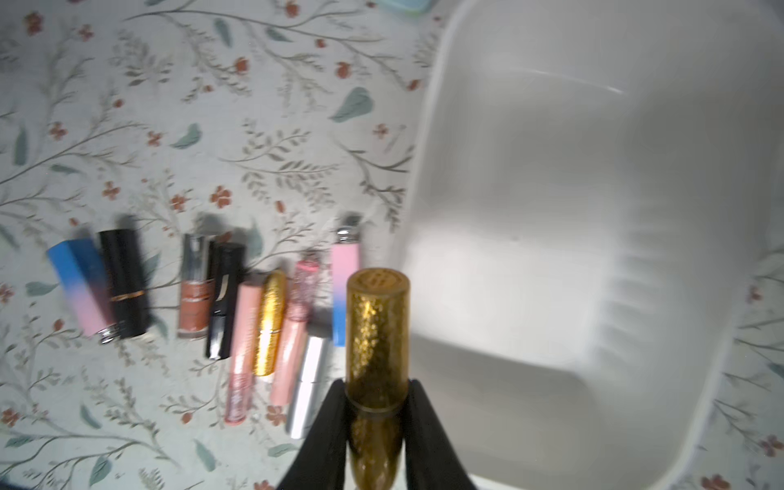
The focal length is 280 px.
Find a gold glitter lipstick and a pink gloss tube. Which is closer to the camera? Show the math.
Gold glitter lipstick: at (377, 301), depth ~ 7.3 cm
Pink gloss tube: at (306, 274), depth ~ 20.8 cm
Comparison: 7.3 < 20.8
Answer: gold glitter lipstick
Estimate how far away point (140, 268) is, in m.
0.224
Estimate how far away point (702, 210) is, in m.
0.154
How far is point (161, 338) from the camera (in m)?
0.228
